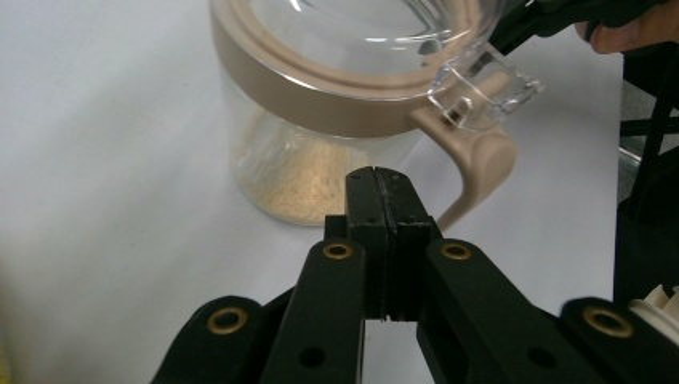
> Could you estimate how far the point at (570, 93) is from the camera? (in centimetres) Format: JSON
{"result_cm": 24.8}
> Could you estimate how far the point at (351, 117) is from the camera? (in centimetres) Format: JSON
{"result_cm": 8.8}
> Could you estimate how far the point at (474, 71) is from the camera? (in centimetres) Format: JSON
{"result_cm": 8.8}
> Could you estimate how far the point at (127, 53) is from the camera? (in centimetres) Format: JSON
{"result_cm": 18.4}
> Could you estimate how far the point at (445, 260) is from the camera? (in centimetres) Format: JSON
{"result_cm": 7.2}
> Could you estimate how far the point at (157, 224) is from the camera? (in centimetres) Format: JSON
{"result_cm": 15.2}
